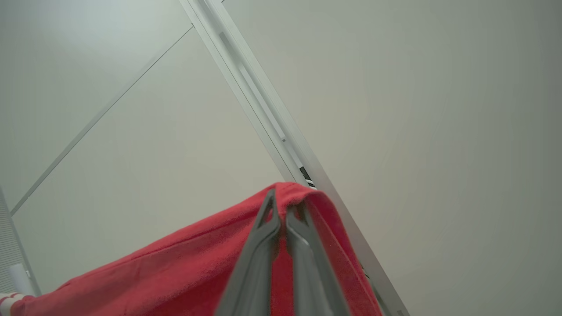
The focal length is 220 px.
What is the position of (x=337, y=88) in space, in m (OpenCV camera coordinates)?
(0.116, -0.176, 0.445)

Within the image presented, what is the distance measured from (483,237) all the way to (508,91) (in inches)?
9.92

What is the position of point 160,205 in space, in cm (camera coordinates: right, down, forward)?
(-32.2, 8.2, 57.5)

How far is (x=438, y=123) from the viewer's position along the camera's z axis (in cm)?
39.0

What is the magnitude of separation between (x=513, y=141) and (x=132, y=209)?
85.8 cm

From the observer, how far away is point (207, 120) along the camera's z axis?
521 millimetres

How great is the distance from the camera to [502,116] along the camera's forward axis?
35.2cm

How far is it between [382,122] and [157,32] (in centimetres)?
60.5

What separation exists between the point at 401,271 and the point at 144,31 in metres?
0.846

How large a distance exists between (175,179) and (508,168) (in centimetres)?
69.0

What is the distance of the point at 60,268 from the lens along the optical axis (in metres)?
0.667

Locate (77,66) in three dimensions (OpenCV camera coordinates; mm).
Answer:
(-560, -299, 573)

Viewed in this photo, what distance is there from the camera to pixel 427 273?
1.313 ft

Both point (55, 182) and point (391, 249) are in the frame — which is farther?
point (55, 182)

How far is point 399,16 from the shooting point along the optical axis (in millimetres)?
397

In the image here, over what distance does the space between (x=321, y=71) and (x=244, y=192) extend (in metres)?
0.311

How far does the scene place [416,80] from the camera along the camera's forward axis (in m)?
0.401

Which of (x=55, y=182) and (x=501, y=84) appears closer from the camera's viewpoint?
(x=501, y=84)

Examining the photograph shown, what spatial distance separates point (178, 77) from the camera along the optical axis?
0.545m

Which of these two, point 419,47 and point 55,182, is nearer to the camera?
point 419,47

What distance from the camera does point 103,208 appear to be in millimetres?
633
